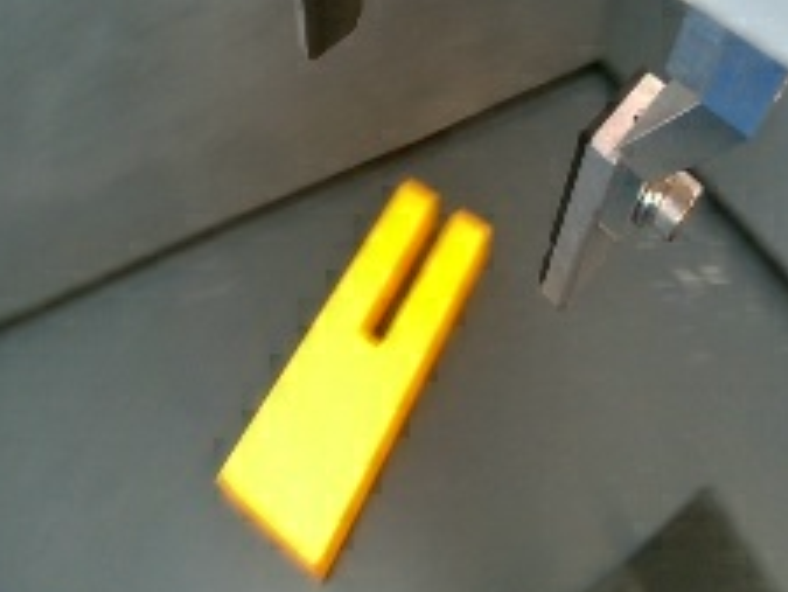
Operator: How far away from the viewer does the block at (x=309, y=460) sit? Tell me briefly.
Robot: The estimated depth of the block at (x=309, y=460) from the camera is 23.0 cm.
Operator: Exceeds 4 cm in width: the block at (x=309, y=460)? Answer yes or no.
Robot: yes
